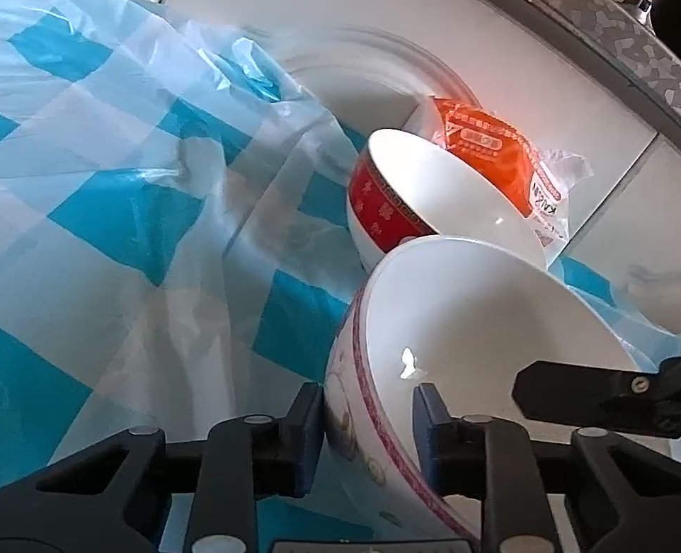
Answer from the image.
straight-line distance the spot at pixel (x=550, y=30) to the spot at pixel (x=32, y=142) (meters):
0.329
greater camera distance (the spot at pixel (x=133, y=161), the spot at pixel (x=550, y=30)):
spot at pixel (x=550, y=30)
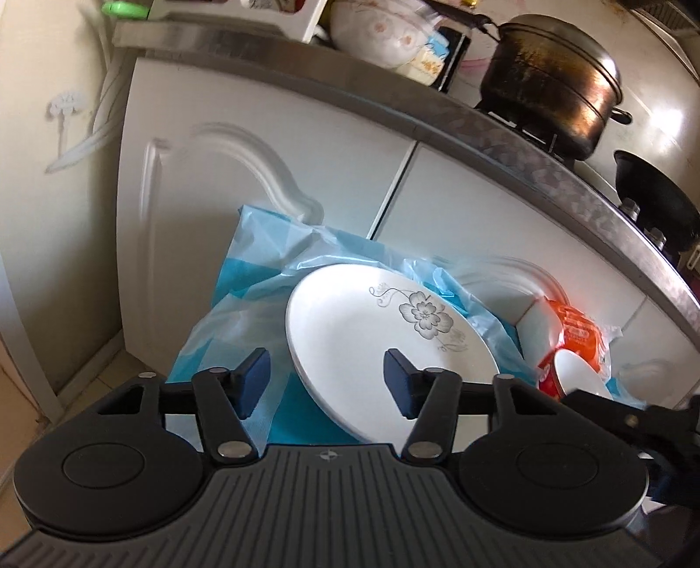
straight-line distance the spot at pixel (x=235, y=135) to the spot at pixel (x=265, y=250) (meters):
0.158
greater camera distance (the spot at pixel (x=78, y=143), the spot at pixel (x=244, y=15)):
spot at pixel (x=78, y=143)
